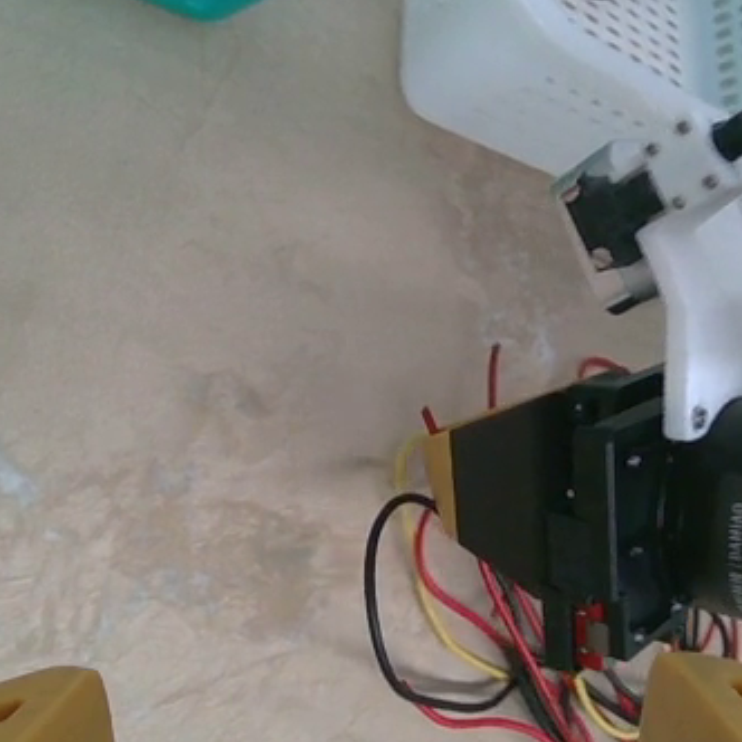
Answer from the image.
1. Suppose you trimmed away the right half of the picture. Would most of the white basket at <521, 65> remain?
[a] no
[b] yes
a
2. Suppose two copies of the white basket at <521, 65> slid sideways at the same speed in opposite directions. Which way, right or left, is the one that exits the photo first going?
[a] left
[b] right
b
